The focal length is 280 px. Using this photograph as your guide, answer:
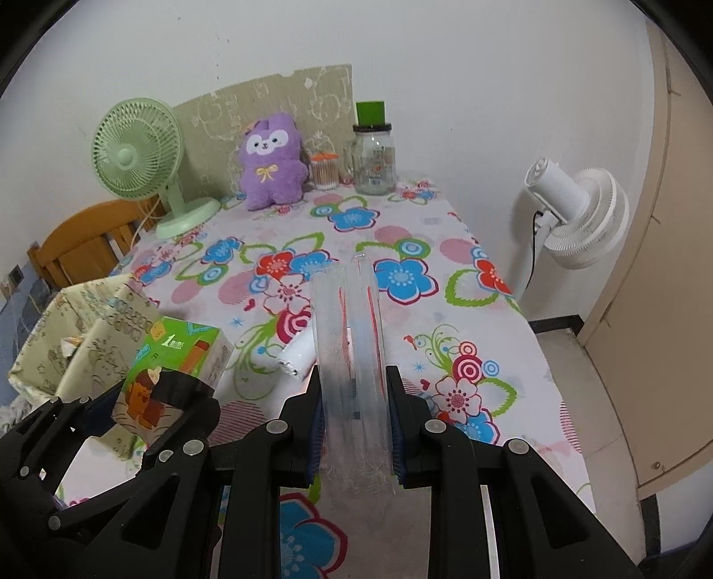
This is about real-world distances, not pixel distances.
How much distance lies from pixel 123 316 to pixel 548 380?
386 mm

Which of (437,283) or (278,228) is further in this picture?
(278,228)

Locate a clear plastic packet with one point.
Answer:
(352, 348)

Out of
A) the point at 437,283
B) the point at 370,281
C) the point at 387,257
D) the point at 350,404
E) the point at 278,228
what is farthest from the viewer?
the point at 278,228

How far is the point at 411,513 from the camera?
5.41 inches

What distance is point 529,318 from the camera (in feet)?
3.342

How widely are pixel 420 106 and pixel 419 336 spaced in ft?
1.787

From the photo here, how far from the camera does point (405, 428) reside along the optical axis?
0.255 ft

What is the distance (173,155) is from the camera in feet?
1.197

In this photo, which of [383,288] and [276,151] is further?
[276,151]

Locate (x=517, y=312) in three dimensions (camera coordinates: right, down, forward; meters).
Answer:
(0.173, 0.008, 0.256)

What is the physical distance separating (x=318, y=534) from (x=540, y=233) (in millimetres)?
716

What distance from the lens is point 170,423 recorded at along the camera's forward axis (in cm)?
9.3

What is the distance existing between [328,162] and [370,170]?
0.099 meters

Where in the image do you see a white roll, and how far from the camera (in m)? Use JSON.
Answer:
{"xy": [299, 354], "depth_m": 0.214}

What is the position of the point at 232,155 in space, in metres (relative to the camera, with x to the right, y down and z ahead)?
(-0.294, -0.364, 0.546)

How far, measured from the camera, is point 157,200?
1.877 feet

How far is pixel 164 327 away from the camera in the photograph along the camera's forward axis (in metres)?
0.126

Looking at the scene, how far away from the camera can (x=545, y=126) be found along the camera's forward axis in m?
0.479
